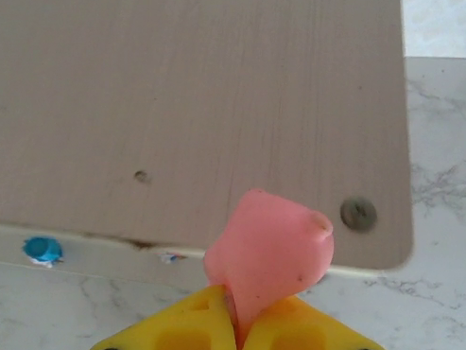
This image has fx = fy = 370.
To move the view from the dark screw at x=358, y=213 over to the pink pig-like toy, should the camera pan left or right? left
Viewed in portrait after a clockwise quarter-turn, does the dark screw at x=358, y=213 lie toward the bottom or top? bottom
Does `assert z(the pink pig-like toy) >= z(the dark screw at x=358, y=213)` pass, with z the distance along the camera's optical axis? no
